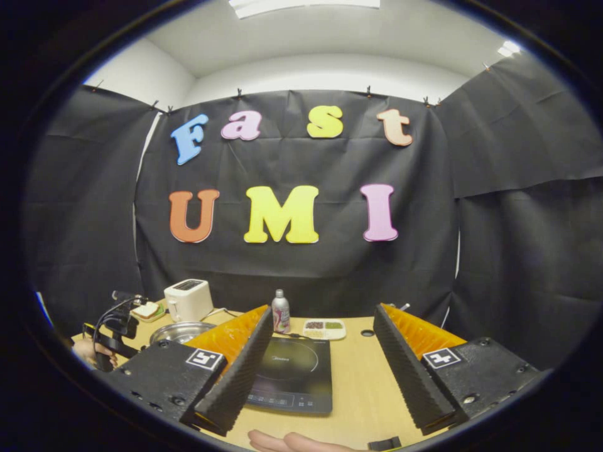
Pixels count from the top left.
Input: What's the depth of the spot at pixel (377, 131) in this frame?
Output: Roughly 93.9 centimeters.
Input: Give me the direct distance from the spot at pixel (377, 131) to the spot at pixel (174, 240).
Output: Around 126.6 centimeters, point to point.
Input: The spot at pixel (152, 220) — depth?
Output: Maybe 87.7 centimeters.
Input: Depth reading at the spot at pixel (174, 240)?
Output: Maybe 90.4 centimeters.
Input: Does the spot at pixel (325, 158) fall at a range of less than 60 centimeters from the camera? (Y/N)
Output: N
Input: I'd like the distance from the camera to the spot at pixel (397, 288).
Output: Maybe 85.5 centimeters.
Input: Is the separation between the spot at pixel (343, 184) and the camera under 50 centimeters? (Y/N)
Output: N
Input: dist the spot at pixel (397, 288) to the spot at pixel (331, 79)?
Output: They're about 156.8 centimeters apart.
